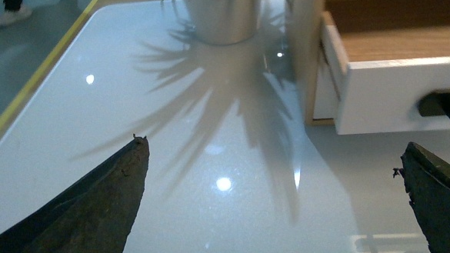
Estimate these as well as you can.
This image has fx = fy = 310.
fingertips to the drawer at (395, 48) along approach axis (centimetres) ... 24
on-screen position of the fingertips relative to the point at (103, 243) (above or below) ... above
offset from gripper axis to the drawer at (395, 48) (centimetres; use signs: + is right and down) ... [16, 7]
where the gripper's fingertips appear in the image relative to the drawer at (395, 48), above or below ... below
